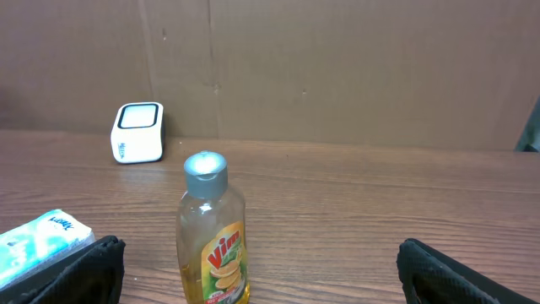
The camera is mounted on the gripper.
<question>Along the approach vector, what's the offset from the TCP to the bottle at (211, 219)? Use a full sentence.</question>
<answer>The bottle at (211, 219) lies ahead of the gripper tips, along the gripper axis, by 3.6in.</answer>
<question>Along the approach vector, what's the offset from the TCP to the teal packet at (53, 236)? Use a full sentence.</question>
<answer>The teal packet at (53, 236) lies ahead of the gripper tips, along the gripper axis, by 3.3in.</answer>
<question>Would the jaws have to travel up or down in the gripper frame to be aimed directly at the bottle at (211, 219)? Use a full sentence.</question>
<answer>In the tool frame, the vertical direction toward the bottle at (211, 219) is down.</answer>
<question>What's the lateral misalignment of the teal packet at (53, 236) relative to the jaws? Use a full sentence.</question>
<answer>Lining my fingers up with the teal packet at (53, 236) takes a sideways move of 6.3in to the left.</answer>
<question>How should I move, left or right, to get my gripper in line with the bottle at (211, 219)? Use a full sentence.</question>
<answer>With respect to the fingers, the bottle at (211, 219) is located on the left.</answer>
